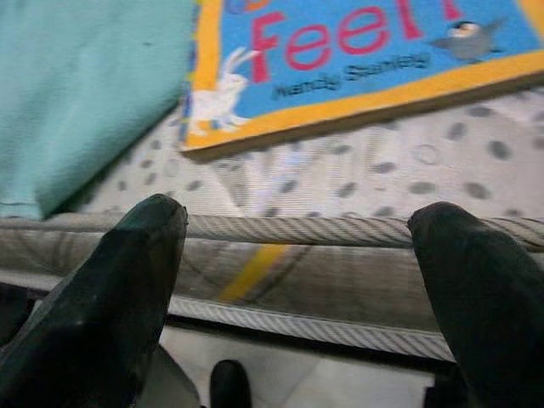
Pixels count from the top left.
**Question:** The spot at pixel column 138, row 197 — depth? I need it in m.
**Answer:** Roughly 0.198 m

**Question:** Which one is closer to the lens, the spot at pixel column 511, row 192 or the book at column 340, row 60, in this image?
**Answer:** The spot at pixel column 511, row 192

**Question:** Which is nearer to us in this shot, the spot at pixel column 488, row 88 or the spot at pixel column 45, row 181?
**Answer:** The spot at pixel column 488, row 88

